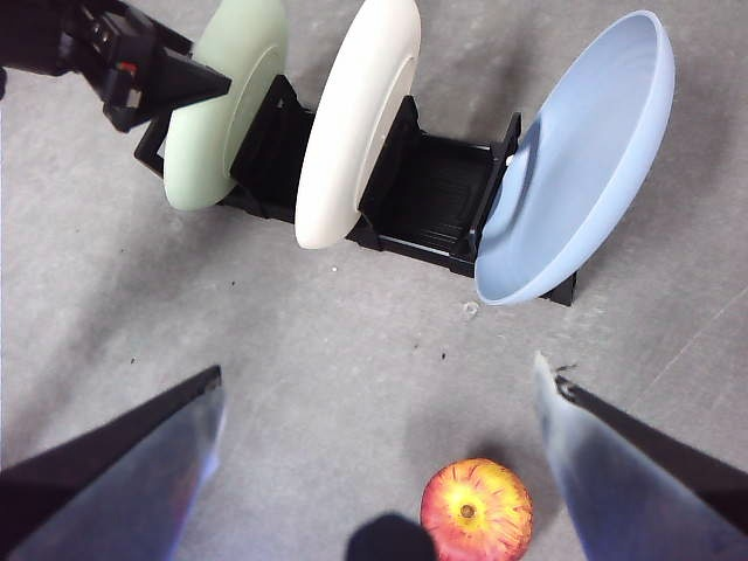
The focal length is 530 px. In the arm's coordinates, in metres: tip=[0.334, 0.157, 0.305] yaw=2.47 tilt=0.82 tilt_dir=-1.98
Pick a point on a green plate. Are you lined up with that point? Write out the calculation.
Green plate: at (223, 105)
Going straight down, the gripper lands at: (474, 462)
Error right in the picture ≈ -0.163 m
Error up in the picture ≈ 0.247 m
Picture right, in the arm's axes = (cos(yaw), sin(yaw)) = (cos(2.47), sin(2.47)) = (-0.783, 0.622)
Picture up, in the arm's axes = (-sin(yaw), cos(yaw)) = (-0.622, -0.783)
Move = error right × picture right + error up × picture up = -0.163 × (-0.783, 0.622) + 0.247 × (-0.622, -0.783) = (-0.026, -0.295) m
New position = tip + move = (0.334, 0.157) + (-0.026, -0.295) = (0.308, -0.138) m
Length of the move = √((-0.026)² + (-0.295)²) = 0.296 m
Lined up (within 0.02 m)? 0.296 ≥ 0.02, so no
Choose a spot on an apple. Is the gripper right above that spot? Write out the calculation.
Apple: at (478, 510)
Going straight down, the gripper lands at: (474, 462)
Error right in the picture ≈ 0.001 m
Error up in the picture ≈ -0.027 m
Picture right, in the arm's axes = (cos(yaw), sin(yaw)) = (cos(2.47), sin(2.47)) = (-0.783, 0.622)
Picture up, in the arm's axes = (-sin(yaw), cos(yaw)) = (-0.622, -0.783)
Move = error right × picture right + error up × picture up = 0.001 × (-0.783, 0.622) + (-0.027) × (-0.622, -0.783) = (0.016, 0.022) m
New position = tip + move = (0.334, 0.157) + (0.016, 0.022) = (0.350, 0.179) m
Length of the move = √(0.016² + 0.022²) = 0.027 m
Lined up (within 0.02 m)? 0.027 ≥ 0.02, so no
